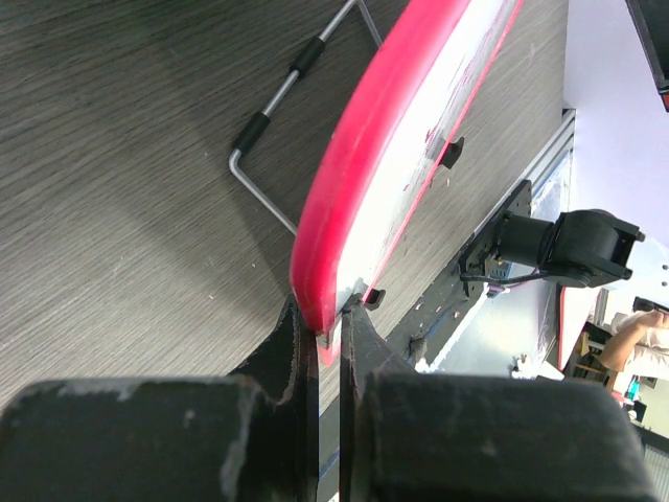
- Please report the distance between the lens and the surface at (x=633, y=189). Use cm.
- 72.0 cm.
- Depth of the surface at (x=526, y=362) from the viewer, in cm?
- 83.4 cm.
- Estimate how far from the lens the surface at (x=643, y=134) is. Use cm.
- 64.2 cm.
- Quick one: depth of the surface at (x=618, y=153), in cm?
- 68.9 cm.
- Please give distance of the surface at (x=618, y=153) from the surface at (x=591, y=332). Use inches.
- 200.6 in.
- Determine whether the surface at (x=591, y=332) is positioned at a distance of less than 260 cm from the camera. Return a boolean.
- False
